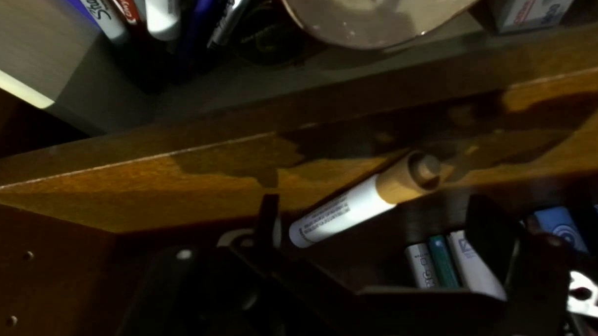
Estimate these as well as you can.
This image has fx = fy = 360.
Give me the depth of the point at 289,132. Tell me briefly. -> Somewhere near 12.6 cm.
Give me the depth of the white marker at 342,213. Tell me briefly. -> Somewhere near 17.9 cm.
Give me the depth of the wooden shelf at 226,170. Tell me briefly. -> Somewhere near 15.5 cm.
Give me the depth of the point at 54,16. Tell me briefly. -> Somewhere near 19.4 cm.
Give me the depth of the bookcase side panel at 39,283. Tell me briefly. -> Somewhere near 19.3 cm.
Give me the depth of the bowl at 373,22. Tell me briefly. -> Somewhere near 17.4 cm.
